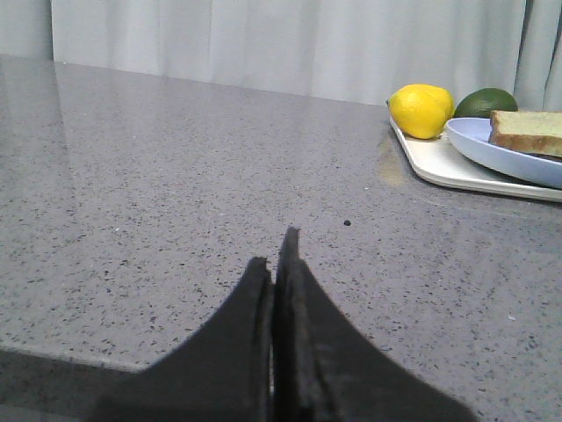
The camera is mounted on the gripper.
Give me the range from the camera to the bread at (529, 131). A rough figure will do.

454mm

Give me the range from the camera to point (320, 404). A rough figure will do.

61mm

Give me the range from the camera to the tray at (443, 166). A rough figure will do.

486mm

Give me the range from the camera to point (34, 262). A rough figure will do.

255mm

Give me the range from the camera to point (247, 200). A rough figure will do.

358mm

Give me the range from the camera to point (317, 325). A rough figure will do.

78mm

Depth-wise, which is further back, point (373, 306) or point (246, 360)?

Point (373, 306)

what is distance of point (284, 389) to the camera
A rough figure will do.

81mm

